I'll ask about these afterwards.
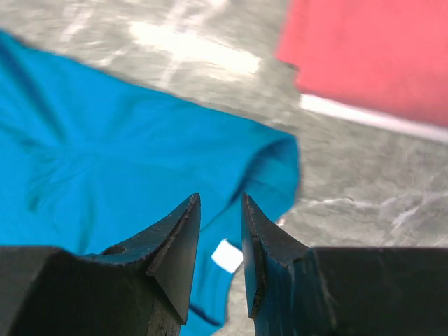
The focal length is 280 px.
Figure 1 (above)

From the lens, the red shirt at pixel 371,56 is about 145mm away.
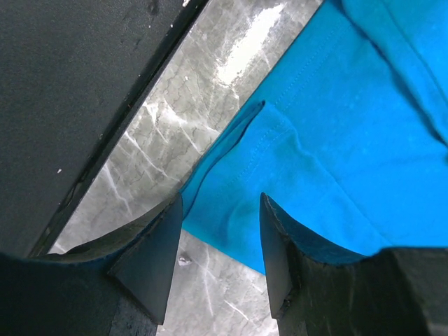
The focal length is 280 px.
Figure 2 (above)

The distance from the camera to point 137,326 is 82mm.
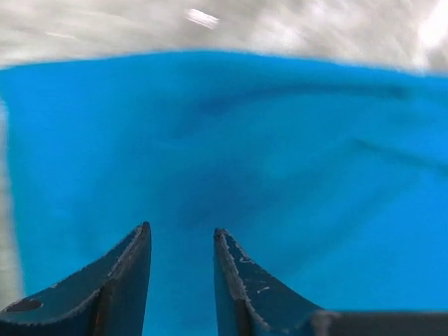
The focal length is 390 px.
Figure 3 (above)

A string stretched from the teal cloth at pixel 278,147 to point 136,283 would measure 121mm.
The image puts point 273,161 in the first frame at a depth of 214mm.
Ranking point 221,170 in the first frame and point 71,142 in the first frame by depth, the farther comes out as point 71,142 in the first frame.
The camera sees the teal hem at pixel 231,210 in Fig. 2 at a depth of 171mm.
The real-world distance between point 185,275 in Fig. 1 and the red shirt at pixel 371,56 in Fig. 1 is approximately 141mm.
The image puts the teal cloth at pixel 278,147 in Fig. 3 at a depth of 207mm.
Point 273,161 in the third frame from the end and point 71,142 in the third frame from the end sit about 207mm from each other.
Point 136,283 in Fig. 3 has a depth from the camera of 107mm.
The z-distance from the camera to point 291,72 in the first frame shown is 205mm.
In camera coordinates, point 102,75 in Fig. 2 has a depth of 131mm.
